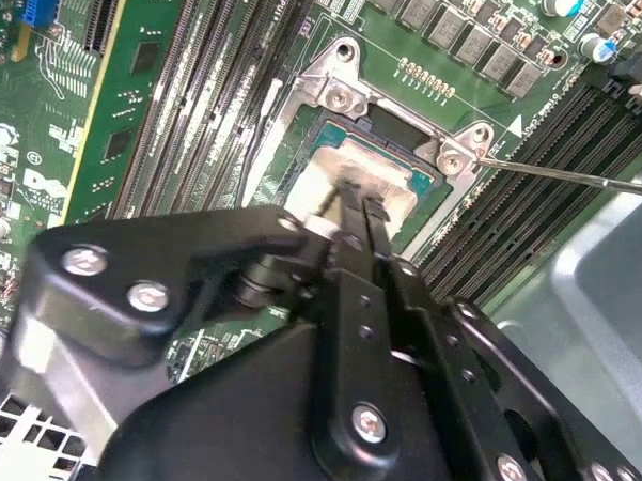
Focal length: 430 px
In this picture, how far from the camera is point (5, 72)? Answer: The scene depth at point (5, 72) is 0.139 meters.
Depth of point (177, 79) from the viewer? Answer: The camera is separated from point (177, 79) by 0.138 meters.
Depth check: which is nearer the camera, point (301, 367) or point (469, 305)? Answer: Of point (301, 367) and point (469, 305), nearest the camera position is point (301, 367).
